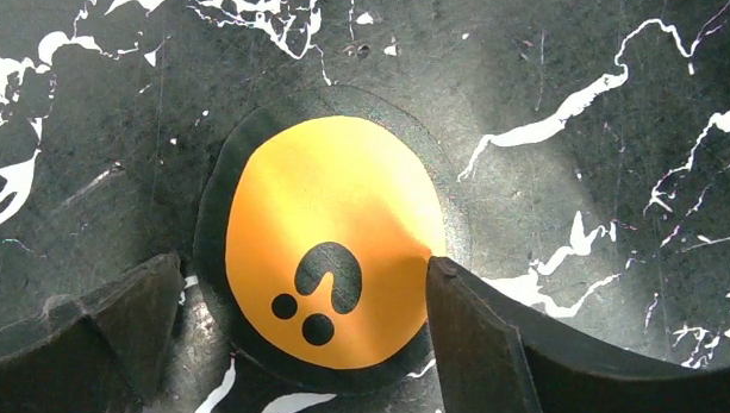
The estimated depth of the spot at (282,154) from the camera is 15.1 centimeters.
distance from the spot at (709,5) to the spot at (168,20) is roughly 16.6 centimeters
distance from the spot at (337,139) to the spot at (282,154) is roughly 1.7 centimeters
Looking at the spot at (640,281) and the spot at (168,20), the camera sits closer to the spot at (168,20).
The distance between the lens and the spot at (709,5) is 16.8 centimeters.
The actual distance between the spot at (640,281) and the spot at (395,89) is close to 9.8 centimeters.
